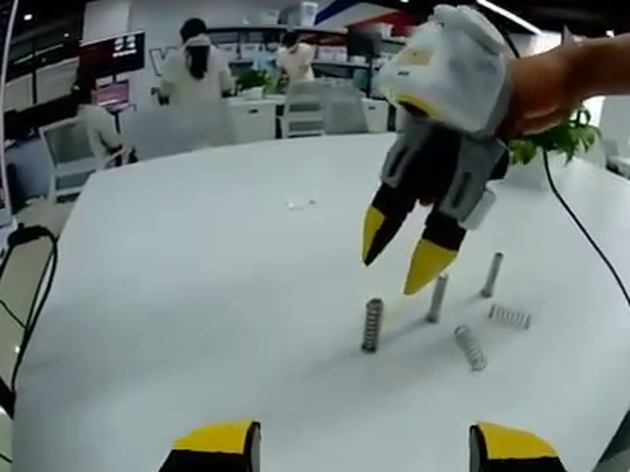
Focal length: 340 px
Not the pixel distance, the real one: how far is point (336, 409) from point (399, 353)? -> 9.0 cm
Camera-to-point (399, 353) range? -> 30.4 cm
In terms of distance to the camera, which is greater: point (519, 37) or point (272, 398)? -> Point (519, 37)
Along the viewing direction, how far away is point (571, 353)? -> 28.2 cm
Need depth of point (336, 409) from the camera. -> 24.9 cm
From the camera, how far is point (433, 201)? -> 26.5 cm
